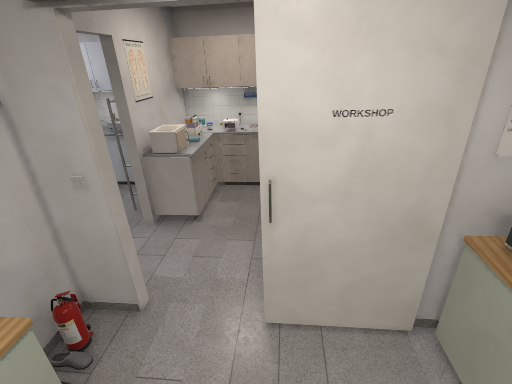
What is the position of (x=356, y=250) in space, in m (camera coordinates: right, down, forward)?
(0.633, 0.368, 1.749)

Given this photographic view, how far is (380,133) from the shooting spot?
1.429 m

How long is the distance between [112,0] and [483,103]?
6.170ft

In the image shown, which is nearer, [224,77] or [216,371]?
[216,371]

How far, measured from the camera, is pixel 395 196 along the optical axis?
156.8cm

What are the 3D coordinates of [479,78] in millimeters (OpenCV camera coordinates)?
(1031, -523, 1281)

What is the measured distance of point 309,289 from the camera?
1923mm

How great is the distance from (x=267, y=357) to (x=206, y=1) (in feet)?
7.003

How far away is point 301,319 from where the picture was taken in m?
2.055

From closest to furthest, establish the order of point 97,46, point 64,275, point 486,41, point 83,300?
point 486,41, point 64,275, point 83,300, point 97,46

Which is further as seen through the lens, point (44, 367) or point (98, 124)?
point (98, 124)

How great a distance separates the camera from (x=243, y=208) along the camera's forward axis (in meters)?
3.777

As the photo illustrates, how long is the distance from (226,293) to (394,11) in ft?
7.278

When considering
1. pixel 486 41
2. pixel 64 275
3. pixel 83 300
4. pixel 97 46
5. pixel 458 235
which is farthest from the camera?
pixel 97 46

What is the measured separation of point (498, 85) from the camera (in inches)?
52.52

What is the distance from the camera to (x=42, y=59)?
148.8cm

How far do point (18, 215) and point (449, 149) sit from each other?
251.6 cm

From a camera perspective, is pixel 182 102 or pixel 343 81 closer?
pixel 343 81

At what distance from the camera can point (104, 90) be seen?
4251mm

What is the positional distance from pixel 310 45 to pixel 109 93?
171.05 inches

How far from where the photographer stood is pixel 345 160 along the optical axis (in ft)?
4.945

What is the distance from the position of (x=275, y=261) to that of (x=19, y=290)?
5.312 ft

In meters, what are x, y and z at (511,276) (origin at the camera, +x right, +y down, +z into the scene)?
(1.160, 0.384, 1.261)
